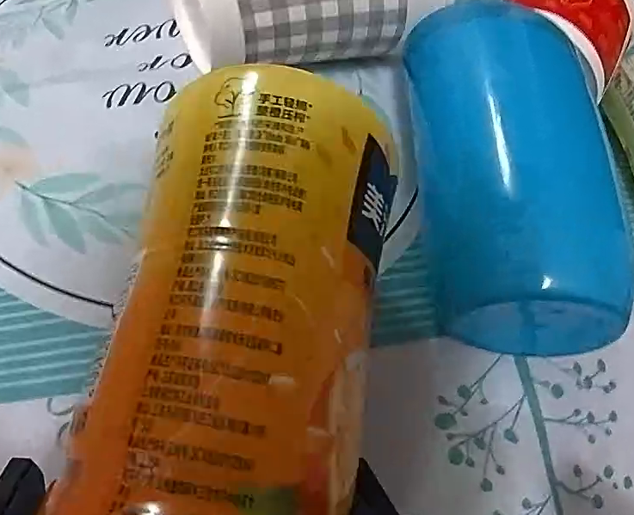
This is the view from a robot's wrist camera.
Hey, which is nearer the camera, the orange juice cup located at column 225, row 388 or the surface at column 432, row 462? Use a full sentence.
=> Of the orange juice cup located at column 225, row 388 and the surface at column 432, row 462, the lower depth value goes to the orange juice cup located at column 225, row 388.
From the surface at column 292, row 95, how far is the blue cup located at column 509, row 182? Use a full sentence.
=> distance from the surface at column 292, row 95 to the blue cup located at column 509, row 182 is roughly 6.1 cm
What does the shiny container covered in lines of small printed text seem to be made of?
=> Plastic
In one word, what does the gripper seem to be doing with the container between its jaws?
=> Grasping
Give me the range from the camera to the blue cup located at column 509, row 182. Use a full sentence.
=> The blue cup located at column 509, row 182 appears at a camera distance of 13.1 cm.
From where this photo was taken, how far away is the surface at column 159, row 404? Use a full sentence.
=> The surface at column 159, row 404 has a depth from the camera of 7.9 cm.
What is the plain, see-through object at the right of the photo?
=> A blue cup
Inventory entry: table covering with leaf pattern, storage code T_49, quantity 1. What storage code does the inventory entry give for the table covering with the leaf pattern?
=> The storage code given is T_49.
